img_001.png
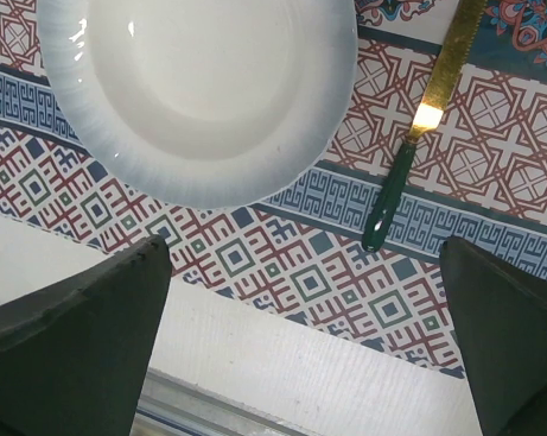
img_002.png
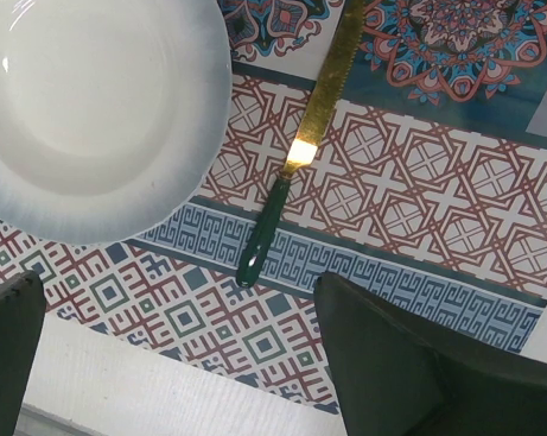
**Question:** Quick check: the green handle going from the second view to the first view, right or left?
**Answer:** right

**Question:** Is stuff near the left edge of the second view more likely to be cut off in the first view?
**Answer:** no

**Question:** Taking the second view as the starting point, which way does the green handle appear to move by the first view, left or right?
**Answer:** right

